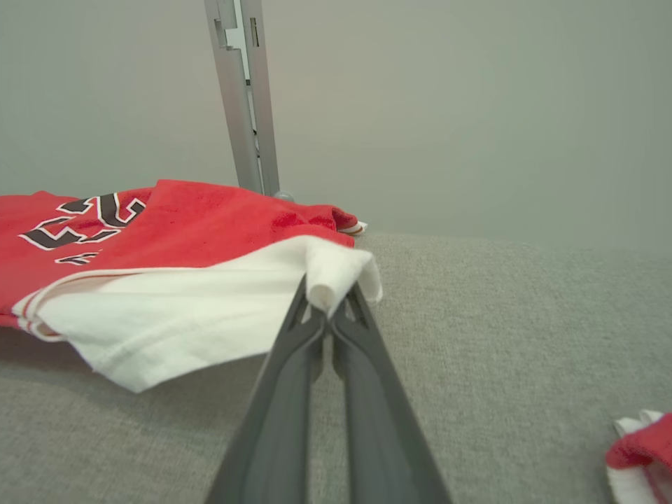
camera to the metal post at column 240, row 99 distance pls Approximately 52.7 centimeters.
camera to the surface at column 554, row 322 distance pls Approximately 21.2 centimeters.
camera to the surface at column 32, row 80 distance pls Approximately 52.3 centimeters.
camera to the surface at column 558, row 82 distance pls Approximately 47.9 centimeters.
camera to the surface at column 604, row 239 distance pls Approximately 60.0 centimeters.
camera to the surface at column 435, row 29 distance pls Approximately 45.6 centimeters.
